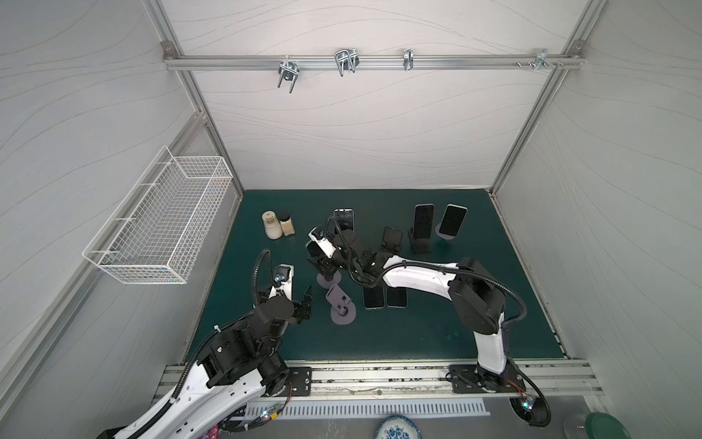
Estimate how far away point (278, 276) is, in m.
0.582
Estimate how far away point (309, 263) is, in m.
0.824
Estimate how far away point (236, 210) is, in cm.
120.4
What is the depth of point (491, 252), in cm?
104.6
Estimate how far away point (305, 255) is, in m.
0.803
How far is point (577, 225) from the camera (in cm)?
81.7
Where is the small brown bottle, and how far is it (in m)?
(286, 221), 1.015 m
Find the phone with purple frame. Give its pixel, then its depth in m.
(421, 210), 0.974 m
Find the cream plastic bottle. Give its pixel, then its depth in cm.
(274, 231), 105.3 cm
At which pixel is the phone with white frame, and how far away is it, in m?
(453, 219), 0.964 m
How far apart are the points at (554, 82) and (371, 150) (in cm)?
65.8
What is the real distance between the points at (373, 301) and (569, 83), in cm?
95.2
